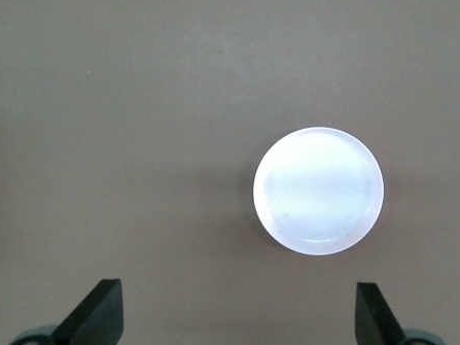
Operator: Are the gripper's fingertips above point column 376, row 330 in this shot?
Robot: yes
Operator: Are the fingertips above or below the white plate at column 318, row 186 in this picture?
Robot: below
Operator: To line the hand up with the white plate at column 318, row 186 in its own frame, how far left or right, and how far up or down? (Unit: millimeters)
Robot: right by 87 / down by 47
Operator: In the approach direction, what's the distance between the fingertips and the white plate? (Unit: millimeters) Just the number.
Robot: 413
